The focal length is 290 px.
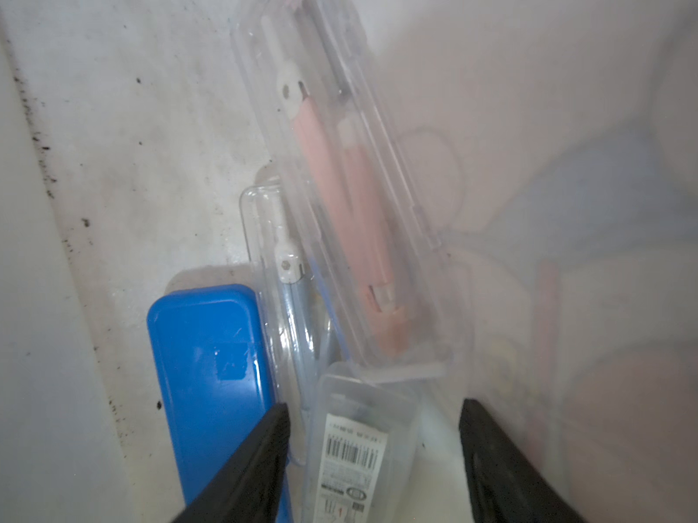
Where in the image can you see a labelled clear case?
[356,448]

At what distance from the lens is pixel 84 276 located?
160 millimetres

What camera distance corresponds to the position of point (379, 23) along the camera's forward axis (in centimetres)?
9.3

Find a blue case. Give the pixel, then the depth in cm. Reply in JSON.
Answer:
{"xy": [206, 362], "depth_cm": 14.2}

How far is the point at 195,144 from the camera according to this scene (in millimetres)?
132

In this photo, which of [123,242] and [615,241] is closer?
[615,241]

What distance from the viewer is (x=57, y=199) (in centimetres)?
15.5

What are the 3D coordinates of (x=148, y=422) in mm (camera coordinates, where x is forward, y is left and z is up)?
(174, 113, -85)

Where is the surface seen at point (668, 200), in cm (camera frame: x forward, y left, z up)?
(6.6, -7.7, 1.4)

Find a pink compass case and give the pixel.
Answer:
(346, 190)

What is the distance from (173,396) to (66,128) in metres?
0.13

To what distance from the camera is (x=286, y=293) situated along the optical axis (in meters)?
0.14

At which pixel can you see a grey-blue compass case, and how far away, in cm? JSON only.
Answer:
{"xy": [285, 290], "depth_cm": 13.6}

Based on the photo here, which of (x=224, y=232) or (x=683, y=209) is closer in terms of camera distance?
(x=683, y=209)

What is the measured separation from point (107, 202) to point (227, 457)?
0.416ft

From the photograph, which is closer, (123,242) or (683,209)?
(683,209)

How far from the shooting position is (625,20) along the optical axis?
64 millimetres

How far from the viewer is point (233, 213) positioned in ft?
0.46

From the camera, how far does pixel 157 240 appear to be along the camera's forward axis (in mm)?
144

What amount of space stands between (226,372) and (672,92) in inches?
6.85
